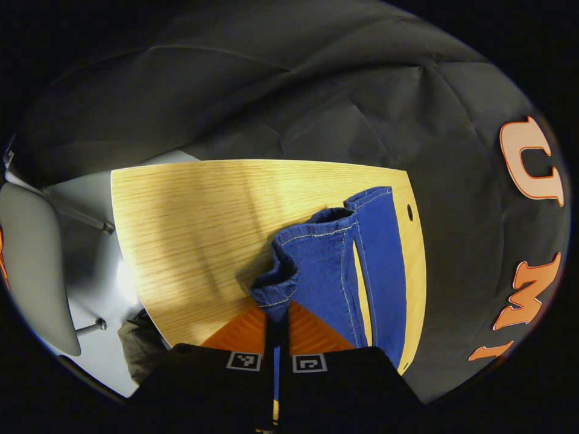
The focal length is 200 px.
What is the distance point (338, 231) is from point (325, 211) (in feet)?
0.097

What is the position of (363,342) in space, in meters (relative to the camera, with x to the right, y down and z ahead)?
(0.126, 0.233, 0.237)

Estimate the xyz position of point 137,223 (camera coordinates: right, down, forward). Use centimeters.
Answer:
(-10.4, 0.4, 10.3)

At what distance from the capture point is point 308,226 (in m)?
0.185

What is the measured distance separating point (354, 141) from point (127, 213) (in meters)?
0.829

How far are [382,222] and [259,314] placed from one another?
0.299 meters

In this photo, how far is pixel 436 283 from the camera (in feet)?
1.987

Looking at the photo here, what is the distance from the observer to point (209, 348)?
0.199 feet

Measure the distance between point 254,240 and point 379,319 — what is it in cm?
31.1

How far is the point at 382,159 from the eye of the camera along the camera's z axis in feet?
2.319

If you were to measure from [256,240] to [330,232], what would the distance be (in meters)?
0.082

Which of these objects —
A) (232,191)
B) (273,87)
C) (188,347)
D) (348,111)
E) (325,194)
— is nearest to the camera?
(188,347)

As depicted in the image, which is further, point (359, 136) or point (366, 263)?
point (359, 136)

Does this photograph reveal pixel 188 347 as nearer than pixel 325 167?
Yes

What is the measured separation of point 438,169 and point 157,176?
2.520 ft

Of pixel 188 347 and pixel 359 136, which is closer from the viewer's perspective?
pixel 188 347

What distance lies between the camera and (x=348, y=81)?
500mm

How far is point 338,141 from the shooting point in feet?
2.508

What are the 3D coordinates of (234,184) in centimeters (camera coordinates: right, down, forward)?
(-4.7, -3.2, 15.9)

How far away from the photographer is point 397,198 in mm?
455

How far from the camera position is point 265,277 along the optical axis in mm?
145

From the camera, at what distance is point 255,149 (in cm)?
91.2

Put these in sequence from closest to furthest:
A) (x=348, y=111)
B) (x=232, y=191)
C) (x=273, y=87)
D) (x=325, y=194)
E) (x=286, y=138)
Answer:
(x=232, y=191) < (x=325, y=194) < (x=273, y=87) < (x=348, y=111) < (x=286, y=138)
